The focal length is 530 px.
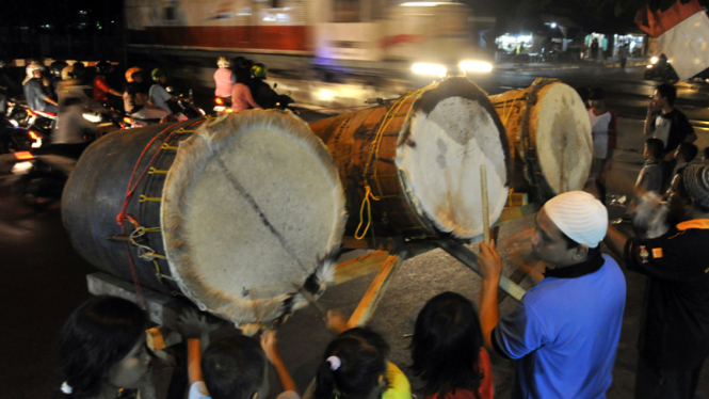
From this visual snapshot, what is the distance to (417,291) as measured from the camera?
188 inches

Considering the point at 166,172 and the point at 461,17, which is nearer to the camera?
the point at 166,172

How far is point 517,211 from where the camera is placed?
377 centimetres

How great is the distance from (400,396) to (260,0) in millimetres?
9042

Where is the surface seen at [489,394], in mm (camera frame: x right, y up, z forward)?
(538, -773, 2086)

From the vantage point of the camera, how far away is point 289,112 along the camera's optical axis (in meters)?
2.25

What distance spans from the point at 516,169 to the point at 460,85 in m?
1.20

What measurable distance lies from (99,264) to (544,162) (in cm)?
295

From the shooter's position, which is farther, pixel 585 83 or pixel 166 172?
pixel 585 83

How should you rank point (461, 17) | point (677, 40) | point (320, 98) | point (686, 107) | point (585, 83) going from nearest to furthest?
point (677, 40)
point (461, 17)
point (320, 98)
point (686, 107)
point (585, 83)

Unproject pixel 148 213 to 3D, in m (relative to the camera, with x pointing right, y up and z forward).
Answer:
(-0.79, -0.06, 2.03)

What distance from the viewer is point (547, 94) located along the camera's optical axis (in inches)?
150

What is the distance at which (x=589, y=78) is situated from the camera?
24891 millimetres

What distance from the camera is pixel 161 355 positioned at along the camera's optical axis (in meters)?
2.38

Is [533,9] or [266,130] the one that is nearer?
[266,130]

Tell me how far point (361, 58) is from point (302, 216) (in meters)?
5.90

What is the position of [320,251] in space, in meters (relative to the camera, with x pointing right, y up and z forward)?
(-0.16, -0.24, 2.41)

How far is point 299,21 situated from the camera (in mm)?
8805

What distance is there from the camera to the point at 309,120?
976 cm

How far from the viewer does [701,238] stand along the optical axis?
2.19 m

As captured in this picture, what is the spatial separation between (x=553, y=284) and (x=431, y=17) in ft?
18.7

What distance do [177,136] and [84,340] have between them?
0.88 metres

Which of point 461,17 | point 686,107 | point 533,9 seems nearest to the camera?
point 461,17
